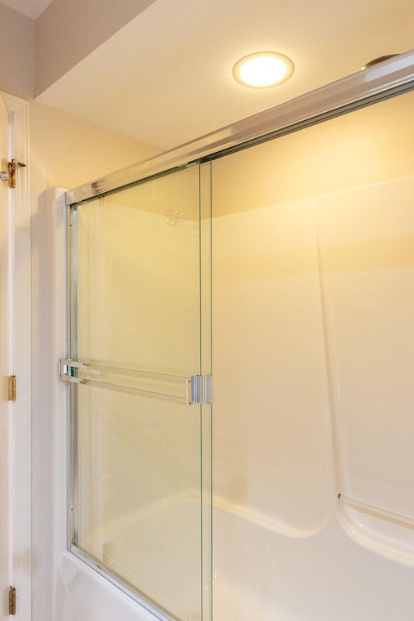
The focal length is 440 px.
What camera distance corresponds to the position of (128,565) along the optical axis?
146 centimetres

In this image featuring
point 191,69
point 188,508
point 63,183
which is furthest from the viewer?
point 63,183

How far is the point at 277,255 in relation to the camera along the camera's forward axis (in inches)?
78.2

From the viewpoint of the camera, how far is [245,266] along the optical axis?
6.87 ft

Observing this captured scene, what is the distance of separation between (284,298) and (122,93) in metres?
1.05

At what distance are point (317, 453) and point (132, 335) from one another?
928 mm

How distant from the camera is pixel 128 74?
158 centimetres

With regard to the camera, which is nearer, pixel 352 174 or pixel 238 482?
pixel 352 174

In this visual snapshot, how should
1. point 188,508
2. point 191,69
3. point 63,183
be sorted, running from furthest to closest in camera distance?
point 63,183 → point 191,69 → point 188,508

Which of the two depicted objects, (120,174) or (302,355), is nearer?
(120,174)

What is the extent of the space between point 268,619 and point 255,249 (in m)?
1.58

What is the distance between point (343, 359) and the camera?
1741 millimetres

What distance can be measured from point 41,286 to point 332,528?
59.2 inches

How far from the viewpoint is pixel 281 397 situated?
1.94 metres

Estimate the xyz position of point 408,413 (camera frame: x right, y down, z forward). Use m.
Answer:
(0.73, 0.37, 1.53)

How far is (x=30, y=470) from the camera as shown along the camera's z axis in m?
1.70

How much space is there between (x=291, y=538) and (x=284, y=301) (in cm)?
102

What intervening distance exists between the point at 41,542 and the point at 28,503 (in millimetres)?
163

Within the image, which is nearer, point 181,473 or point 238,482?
point 181,473

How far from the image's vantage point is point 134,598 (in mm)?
1355

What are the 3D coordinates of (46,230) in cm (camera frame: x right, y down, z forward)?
(-62, -31, 174)

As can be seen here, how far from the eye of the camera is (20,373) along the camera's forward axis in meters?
1.69

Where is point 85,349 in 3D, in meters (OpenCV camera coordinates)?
(-0.46, 0.15, 1.69)
